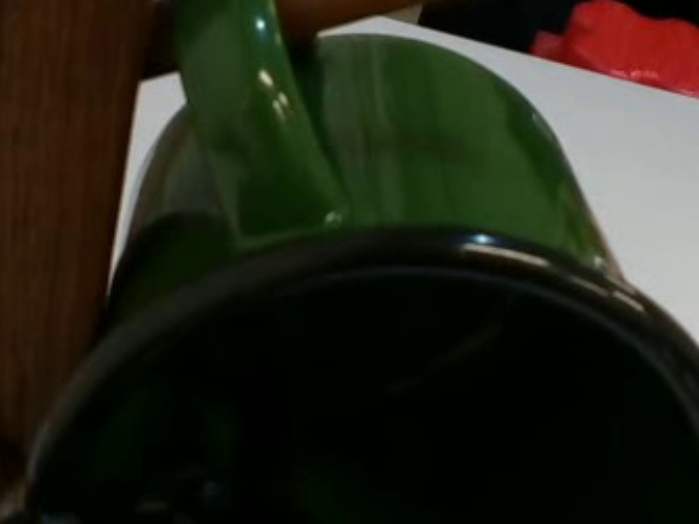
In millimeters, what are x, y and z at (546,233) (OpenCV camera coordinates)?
(25, -4, 159)

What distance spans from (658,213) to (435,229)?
1.836 feet

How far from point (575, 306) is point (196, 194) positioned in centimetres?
5.5

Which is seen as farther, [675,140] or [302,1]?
[675,140]

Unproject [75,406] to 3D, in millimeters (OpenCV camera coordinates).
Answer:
(-32, 17, 150)

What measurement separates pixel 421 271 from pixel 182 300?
0.092 feet

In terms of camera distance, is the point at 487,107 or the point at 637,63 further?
the point at 637,63

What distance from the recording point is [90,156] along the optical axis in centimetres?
15.8

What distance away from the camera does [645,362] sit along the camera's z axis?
156mm

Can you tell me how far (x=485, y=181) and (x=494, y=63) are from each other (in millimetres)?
636

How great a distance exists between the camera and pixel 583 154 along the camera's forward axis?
0.714m

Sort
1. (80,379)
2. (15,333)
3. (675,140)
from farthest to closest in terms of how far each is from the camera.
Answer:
1. (675,140)
2. (15,333)
3. (80,379)

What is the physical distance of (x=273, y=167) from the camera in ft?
0.487

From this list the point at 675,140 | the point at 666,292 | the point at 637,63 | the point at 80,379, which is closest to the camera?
the point at 80,379

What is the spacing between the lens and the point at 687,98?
79.8cm

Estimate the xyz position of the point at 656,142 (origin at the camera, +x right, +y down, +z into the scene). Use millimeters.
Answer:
(182, -71, 745)

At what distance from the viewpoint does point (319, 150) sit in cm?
15.3

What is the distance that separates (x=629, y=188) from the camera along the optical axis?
2.287 feet

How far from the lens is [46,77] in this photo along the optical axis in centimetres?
15.0

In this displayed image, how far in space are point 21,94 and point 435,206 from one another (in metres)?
0.052

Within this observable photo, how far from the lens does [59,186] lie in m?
0.159

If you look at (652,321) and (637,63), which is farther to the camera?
(637,63)

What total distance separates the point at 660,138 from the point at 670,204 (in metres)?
0.072
